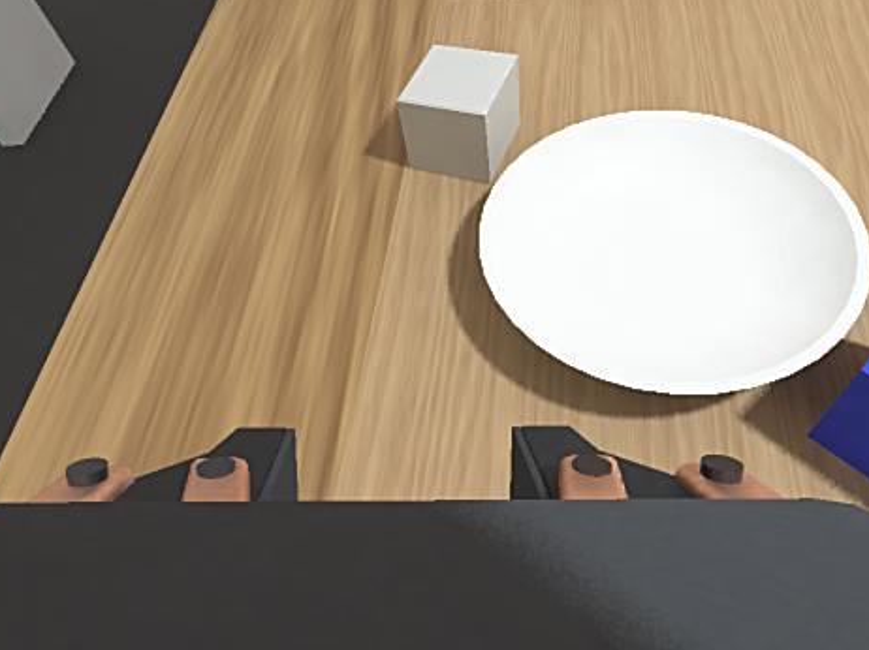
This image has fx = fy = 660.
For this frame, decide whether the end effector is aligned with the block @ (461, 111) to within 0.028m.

No.

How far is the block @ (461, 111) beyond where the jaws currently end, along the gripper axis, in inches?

4.9in.

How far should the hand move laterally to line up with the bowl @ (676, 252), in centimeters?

8.1cm right.

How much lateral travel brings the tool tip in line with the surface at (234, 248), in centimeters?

5.9cm left.

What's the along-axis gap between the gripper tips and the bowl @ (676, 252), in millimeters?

103mm.

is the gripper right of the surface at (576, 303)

No.

